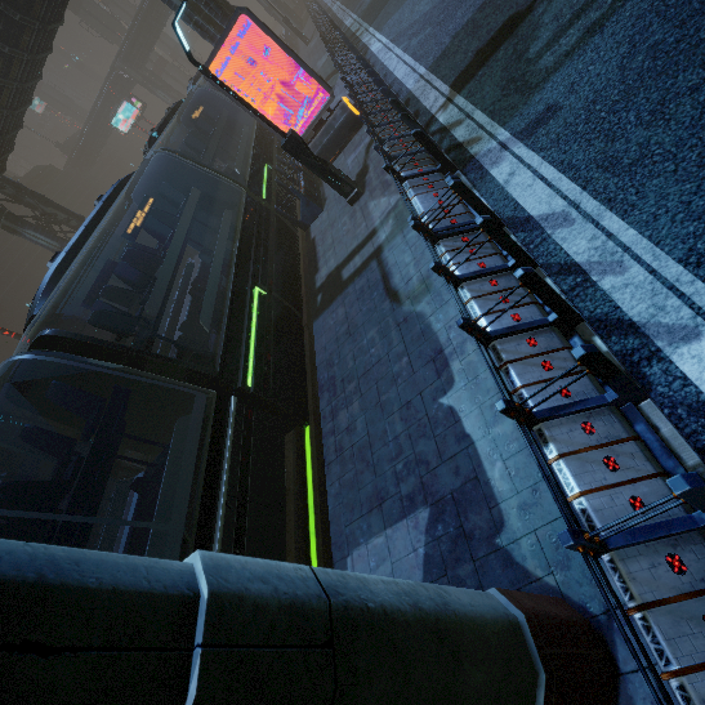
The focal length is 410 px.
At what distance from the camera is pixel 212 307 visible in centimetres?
895

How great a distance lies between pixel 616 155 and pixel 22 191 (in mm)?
27587

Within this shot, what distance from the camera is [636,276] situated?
4.58 metres

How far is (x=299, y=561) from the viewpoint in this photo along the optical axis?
7.83 meters

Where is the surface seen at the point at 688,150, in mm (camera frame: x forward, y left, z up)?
(4644, -4056, 2442)

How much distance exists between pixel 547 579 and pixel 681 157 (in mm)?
5071

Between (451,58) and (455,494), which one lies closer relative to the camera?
(455,494)

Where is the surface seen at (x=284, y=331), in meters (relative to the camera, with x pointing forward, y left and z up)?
(9.96, 1.62, 0.52)

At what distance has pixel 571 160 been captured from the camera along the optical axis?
6012 millimetres

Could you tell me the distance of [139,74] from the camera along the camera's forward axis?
135 feet

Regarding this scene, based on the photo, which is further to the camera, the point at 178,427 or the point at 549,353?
the point at 178,427

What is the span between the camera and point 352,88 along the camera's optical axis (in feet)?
46.6

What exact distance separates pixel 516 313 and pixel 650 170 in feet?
8.23

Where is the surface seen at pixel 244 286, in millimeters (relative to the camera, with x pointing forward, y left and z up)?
(9879, 2557, 1589)

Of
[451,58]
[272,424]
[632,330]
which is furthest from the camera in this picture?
[451,58]

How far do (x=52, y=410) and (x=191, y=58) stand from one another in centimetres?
789

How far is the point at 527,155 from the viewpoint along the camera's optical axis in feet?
22.4

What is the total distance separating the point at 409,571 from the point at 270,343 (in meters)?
5.46

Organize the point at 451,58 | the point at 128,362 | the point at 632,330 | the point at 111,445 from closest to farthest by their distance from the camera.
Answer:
the point at 632,330
the point at 111,445
the point at 128,362
the point at 451,58

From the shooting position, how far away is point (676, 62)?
524 centimetres

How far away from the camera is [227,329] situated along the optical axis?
8.46m

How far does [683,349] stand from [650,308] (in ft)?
1.96
